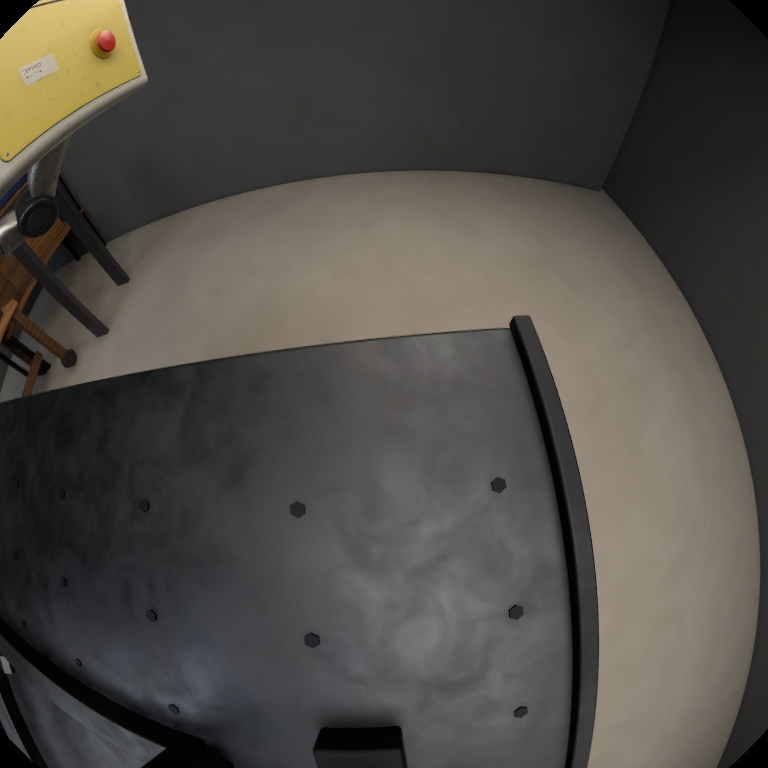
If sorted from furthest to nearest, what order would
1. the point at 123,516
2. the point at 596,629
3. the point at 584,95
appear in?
the point at 584,95 → the point at 123,516 → the point at 596,629

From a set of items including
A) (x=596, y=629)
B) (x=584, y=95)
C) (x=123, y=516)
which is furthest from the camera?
(x=584, y=95)

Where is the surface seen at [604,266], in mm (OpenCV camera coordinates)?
(1456, -776, 1593)

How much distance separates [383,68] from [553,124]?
134.2 cm

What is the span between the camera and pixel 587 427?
1.156 meters

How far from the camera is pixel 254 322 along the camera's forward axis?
1398 mm

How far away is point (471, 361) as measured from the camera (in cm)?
32.9

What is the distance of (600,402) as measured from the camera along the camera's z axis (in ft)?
3.947

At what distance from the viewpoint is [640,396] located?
3.969 feet

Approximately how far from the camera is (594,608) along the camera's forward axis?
0.196 m

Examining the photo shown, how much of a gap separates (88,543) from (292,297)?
1381mm

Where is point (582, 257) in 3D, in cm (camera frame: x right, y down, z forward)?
(128.5, -81.9, 161.4)

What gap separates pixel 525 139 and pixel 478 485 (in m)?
2.648

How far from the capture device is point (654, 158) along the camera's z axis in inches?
52.92

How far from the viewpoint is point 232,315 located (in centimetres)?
142.2

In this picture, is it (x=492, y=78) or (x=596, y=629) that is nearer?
(x=596, y=629)

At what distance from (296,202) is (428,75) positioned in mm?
1279

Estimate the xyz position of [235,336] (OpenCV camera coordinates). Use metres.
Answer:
(-0.713, -0.228, 1.367)

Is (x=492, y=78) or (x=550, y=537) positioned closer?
(x=550, y=537)

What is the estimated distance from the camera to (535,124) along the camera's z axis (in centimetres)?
157.0

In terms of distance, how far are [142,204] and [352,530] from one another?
2.959m

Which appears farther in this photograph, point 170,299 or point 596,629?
point 170,299

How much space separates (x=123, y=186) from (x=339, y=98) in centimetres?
182.9
